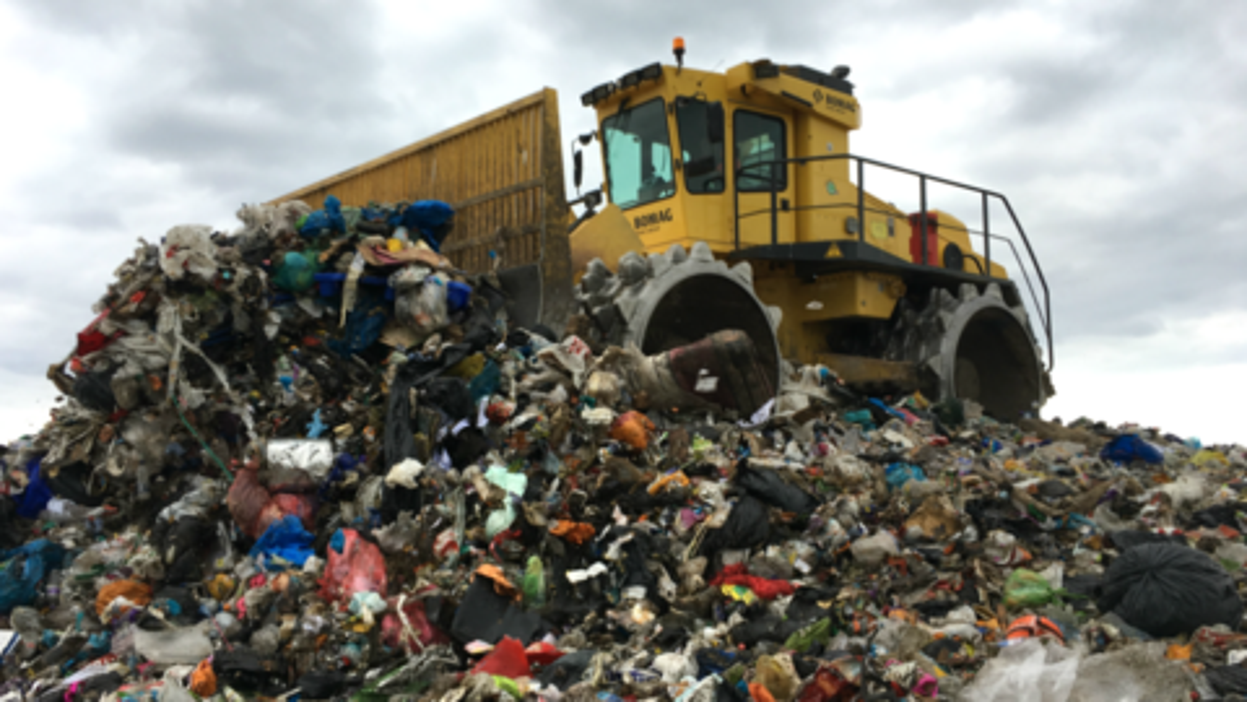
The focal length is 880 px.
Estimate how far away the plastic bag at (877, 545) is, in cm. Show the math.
Endpoints: (852, 557), (897, 538)
Physical span ≈ 20.8 cm
Span in the image = sqrt((897 - 852)^2 + (557 - 538)^2) = 49 px
Distance from the camera = focal length * physical span / span in the image = 880 * 20.8 / 49 = 373.6 cm
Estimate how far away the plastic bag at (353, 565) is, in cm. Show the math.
Endpoints: (345, 527), (345, 602)
Physical span ≈ 31.9 cm
Span in the image = 602 - 527 = 75 px
Distance from the camera = focal length * physical span / span in the image = 880 * 31.9 / 75 = 374.3 cm
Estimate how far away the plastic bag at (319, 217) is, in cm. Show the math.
Endpoints: (299, 226), (345, 226)
Physical span ≈ 28.8 cm
Span in the image = 345 - 299 = 46 px
Distance from the camera = focal length * physical span / span in the image = 880 * 28.8 / 46 = 551.0 cm
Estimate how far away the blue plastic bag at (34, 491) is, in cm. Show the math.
Endpoints: (41, 456), (23, 517)
Physical span ≈ 38.8 cm
Span in the image = sqrt((41 - 23)^2 + (517 - 456)^2) = 64 px
Distance from the camera = focal length * physical span / span in the image = 880 * 38.8 / 64 = 533.5 cm
